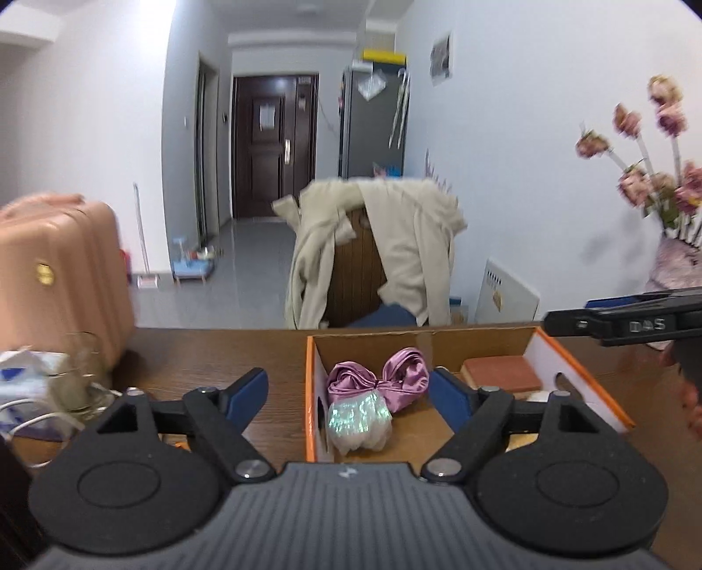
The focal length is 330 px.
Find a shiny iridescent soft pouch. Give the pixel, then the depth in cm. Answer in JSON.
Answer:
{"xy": [358, 419], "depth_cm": 28.5}

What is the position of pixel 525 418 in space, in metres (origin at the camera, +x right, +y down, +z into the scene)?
(0.052, 0.037, 0.082)

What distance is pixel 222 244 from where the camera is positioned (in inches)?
131.15

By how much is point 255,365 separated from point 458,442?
0.393 m

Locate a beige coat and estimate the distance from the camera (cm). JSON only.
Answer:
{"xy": [403, 241], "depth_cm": 98.2}

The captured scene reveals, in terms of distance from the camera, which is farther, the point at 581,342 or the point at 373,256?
the point at 373,256

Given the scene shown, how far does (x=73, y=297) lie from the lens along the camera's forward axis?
0.272 meters

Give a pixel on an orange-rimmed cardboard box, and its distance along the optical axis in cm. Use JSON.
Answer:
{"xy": [310, 385], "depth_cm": 29.8}

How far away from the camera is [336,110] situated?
3.867m

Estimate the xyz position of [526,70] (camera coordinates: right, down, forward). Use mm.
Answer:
(698, -879, 931)

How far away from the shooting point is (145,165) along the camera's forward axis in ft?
6.521

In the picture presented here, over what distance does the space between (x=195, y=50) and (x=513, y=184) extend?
2948 millimetres

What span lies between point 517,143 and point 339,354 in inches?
47.76

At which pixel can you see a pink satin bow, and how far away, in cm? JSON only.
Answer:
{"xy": [403, 389], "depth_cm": 34.4}

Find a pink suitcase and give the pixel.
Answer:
(57,271)

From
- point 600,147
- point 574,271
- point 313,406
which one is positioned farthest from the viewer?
point 574,271

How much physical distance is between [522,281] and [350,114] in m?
2.082

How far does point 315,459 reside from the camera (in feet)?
0.734

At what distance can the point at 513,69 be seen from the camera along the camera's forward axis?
3.328ft

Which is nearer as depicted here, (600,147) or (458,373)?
(458,373)

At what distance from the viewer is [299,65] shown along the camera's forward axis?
3527 mm

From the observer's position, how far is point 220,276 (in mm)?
2569
